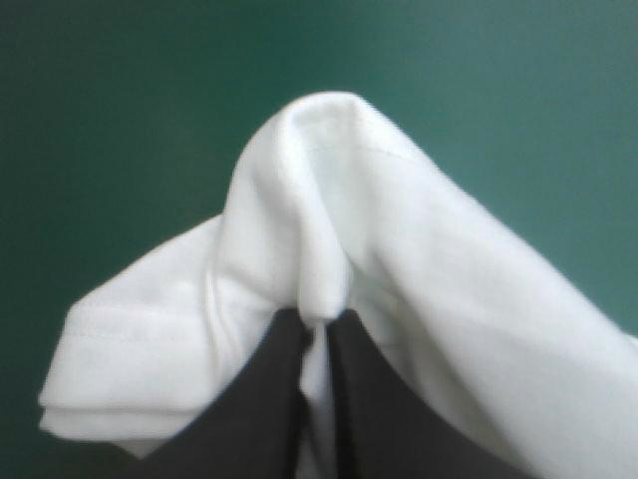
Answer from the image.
Relative to the camera, is the point at (577, 339) farther off than the point at (439, 161)? Return a boolean. -> false
Give me the depth of the sleeve at (329, 200). -> 0.132 m
Estimate the camera's range to the point at (80, 350). -> 0.133 m
Checking: how far is the point at (429, 117) from my camera right now? -> 0.150 m
